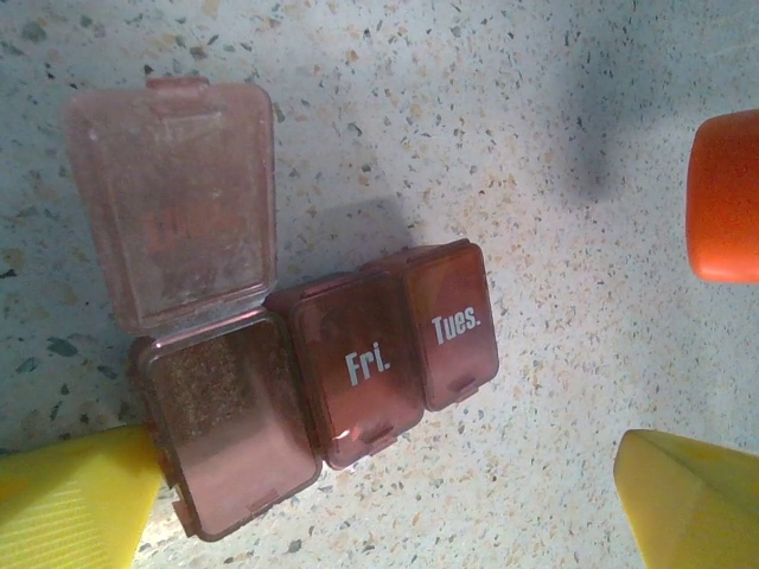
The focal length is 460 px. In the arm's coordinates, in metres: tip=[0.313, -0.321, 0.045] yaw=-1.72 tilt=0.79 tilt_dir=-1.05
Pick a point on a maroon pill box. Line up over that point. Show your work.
Maroon pill box: at (356, 368)
Where the gripper would land: (357, 439)
Offset right in the image ≈ -0.001 m
Offset up in the image ≈ 0.016 m
Image right, in the arm's axes = (cos(yaw), sin(yaw)) = (cos(-1.72), sin(-1.72)) = (-0.149, -0.989)
Image up, in the arm's axes = (-sin(yaw), cos(yaw)) = (0.989, -0.149)
Move = offset right × image right + offset up × image up = -0.001 × (-0.149, -0.989) + 0.016 × (0.989, -0.149) = (0.016, -0.001) m
Target = tip + move = (0.313, -0.321) + (0.016, -0.001) = (0.329, -0.322) m
Distance to move = √(0.016² + (-0.001)²) = 0.016 m
Lined up to begin with (within 0.02 m)? 0.016 < 0.02, so yes
